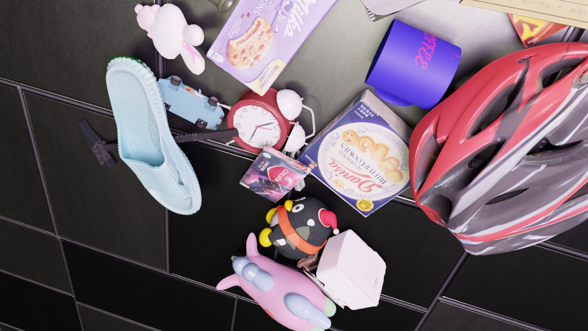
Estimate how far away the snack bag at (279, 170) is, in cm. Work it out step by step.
Opposite edges: (253, 161), (294, 187)
Real span ≈ 7.5 cm
Span in pixels = √((294 - 253)² + (187 - 161)²) = 49 px
Focal length ≈ 420 px
Distance = focal length · real span / span in pixels = 420 · 7.5 / 49 = 64.3 cm
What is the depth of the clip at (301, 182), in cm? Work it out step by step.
Opposite edges: (283, 149), (297, 191)
Real span ≈ 7.0 cm
Span in pixels = √((297 - 283)² + (191 - 149)²) = 44 px
Distance = focal length · real span / span in pixels = 420 · 7.0 / 44 = 66.8 cm
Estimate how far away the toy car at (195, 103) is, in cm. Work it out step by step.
Opposite edges: (157, 82), (222, 119)
Real span ≈ 11.4 cm
Span in pixels = √((222 - 157)² + (119 - 82)²) = 75 px
Distance = focal length · real span / span in pixels = 420 · 11.4 / 75 = 63.8 cm
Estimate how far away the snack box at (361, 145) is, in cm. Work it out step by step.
Opposite edges: (331, 190), (402, 119)
Real span ≈ 14.5 cm
Span in pixels = √((402 - 331)² + (190 - 119)²) = 100 px
Distance = focal length · real span / span in pixels = 420 · 14.5 / 100 = 60.9 cm
